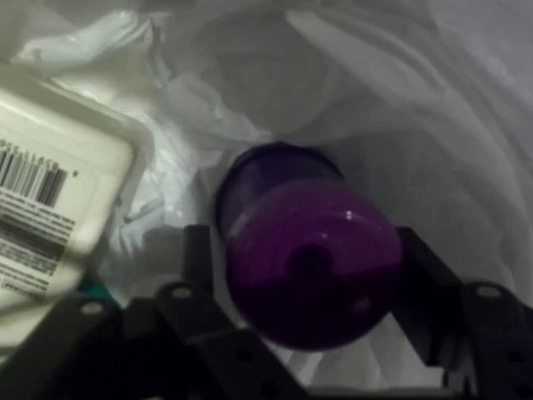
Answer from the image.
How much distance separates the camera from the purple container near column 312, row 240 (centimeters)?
14.1 centimeters
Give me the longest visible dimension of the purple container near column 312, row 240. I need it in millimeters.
63 millimeters
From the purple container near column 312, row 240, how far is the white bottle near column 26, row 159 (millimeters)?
78 millimeters
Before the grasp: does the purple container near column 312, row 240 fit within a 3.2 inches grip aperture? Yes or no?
Yes
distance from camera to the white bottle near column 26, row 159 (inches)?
6.2 inches
